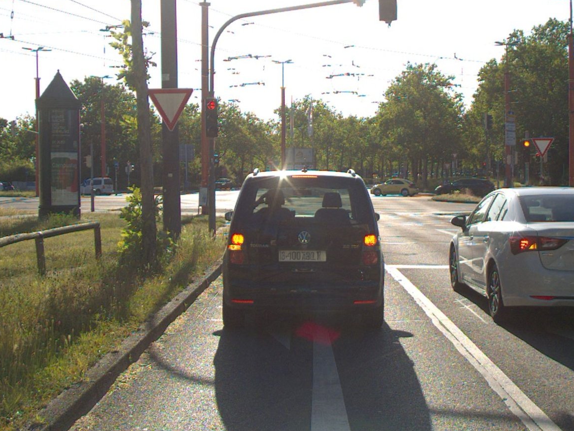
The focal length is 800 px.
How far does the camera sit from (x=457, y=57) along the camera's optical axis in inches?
1343

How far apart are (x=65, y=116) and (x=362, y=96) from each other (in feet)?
48.4

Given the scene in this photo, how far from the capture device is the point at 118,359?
254 inches

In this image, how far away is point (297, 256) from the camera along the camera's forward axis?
806 centimetres

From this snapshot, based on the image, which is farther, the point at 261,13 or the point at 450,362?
the point at 261,13

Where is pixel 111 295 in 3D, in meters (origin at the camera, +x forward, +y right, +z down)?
(9.08, -1.96, 0.85)

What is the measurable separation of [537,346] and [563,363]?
0.45 meters

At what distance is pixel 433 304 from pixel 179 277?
357 cm

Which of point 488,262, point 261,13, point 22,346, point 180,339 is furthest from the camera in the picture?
point 261,13

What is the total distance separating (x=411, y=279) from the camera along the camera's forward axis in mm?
12654

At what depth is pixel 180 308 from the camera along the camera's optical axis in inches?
362

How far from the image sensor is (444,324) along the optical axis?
28.3 ft

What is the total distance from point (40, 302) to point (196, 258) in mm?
5291

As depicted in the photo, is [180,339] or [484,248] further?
[484,248]

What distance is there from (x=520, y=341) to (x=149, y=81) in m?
7.13

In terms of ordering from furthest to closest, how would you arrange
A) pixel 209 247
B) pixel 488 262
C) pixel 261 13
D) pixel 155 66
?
1. pixel 261 13
2. pixel 209 247
3. pixel 155 66
4. pixel 488 262

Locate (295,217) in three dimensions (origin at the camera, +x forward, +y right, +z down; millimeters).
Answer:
(9781, 106, 21)

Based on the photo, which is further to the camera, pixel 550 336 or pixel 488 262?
pixel 488 262

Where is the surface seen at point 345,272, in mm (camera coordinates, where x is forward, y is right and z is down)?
(7973, 575, 537)

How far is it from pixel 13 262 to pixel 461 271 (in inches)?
311

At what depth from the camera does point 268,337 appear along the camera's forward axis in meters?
8.01

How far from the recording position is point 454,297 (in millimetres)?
10844

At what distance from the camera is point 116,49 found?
1220 cm
